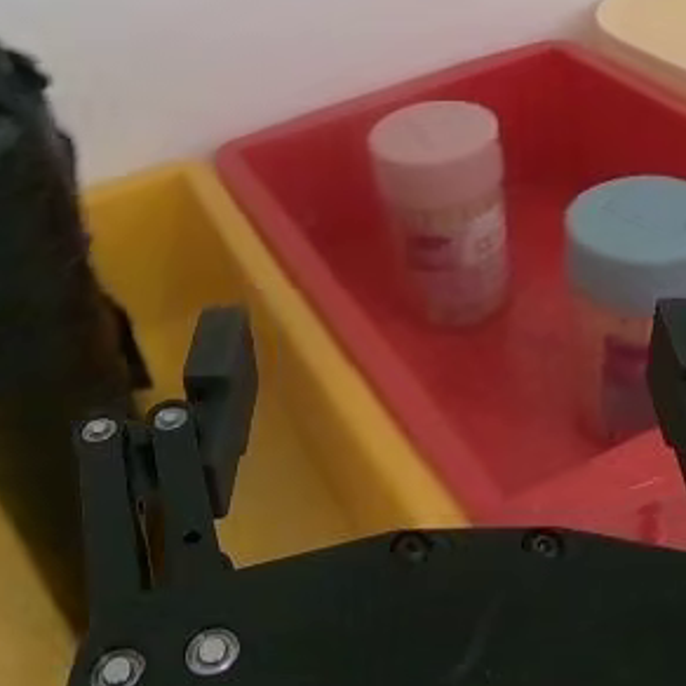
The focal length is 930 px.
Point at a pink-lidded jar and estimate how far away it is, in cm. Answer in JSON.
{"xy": [435, 151], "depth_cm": 34.9}
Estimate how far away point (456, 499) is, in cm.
22.8
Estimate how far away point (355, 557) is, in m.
0.128
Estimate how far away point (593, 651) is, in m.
0.116
